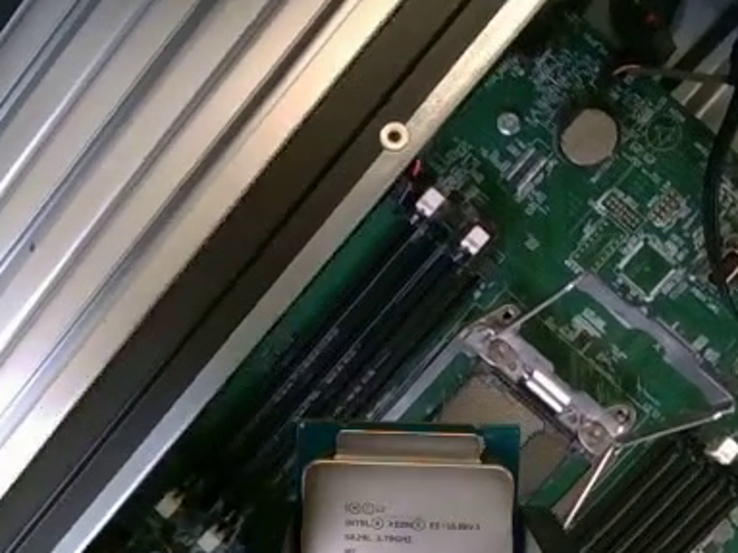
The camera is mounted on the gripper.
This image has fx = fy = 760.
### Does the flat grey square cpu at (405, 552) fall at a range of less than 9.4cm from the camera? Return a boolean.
false

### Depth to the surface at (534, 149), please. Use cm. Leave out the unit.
27.9

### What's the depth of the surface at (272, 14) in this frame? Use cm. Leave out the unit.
30.6

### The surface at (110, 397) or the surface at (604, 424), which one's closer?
surface at (110, 397)

